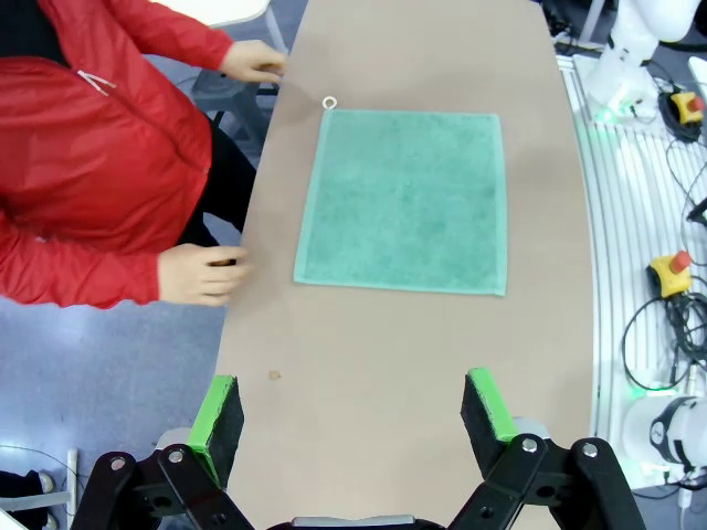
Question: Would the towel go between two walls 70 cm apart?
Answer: yes

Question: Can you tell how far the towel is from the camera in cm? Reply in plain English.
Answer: 65.7 cm or so.

